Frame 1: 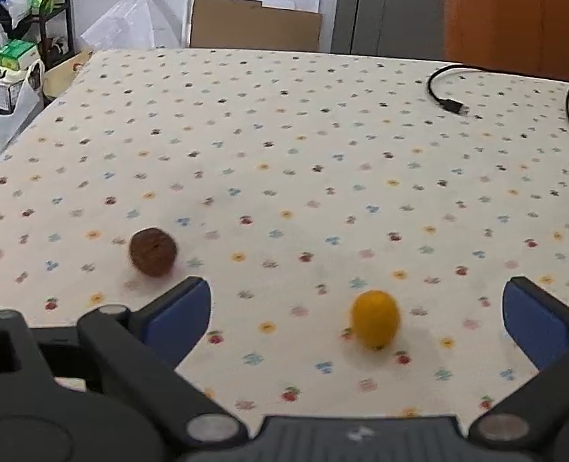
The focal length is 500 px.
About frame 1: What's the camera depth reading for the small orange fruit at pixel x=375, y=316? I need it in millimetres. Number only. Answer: 226
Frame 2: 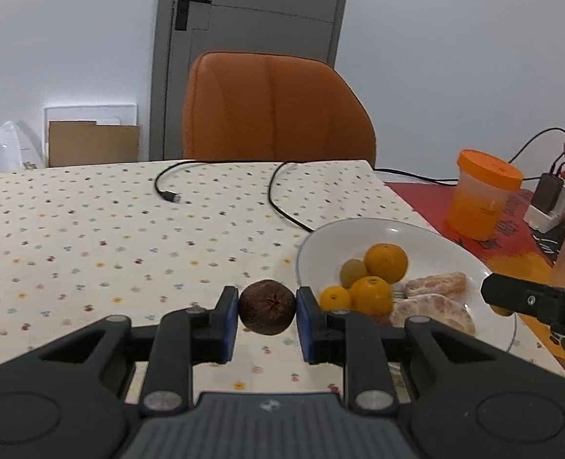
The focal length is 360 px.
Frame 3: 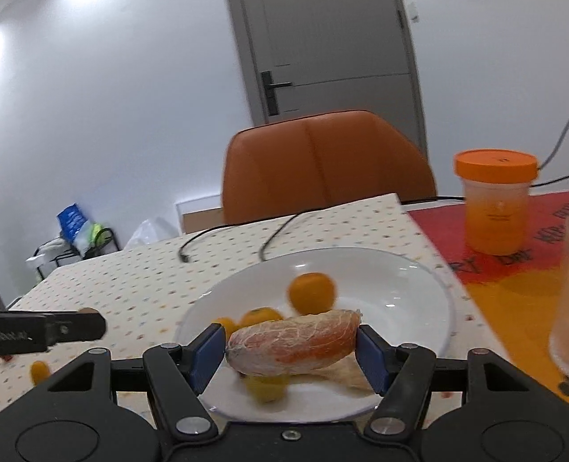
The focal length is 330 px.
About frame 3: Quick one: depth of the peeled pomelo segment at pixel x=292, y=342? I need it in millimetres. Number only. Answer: 120
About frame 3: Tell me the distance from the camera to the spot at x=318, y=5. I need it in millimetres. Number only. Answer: 1414
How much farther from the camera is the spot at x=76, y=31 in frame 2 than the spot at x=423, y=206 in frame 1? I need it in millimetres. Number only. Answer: 910
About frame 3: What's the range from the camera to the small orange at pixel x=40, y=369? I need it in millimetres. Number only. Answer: 249
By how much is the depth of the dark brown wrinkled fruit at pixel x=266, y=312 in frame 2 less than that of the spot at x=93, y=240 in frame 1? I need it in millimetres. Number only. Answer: 141
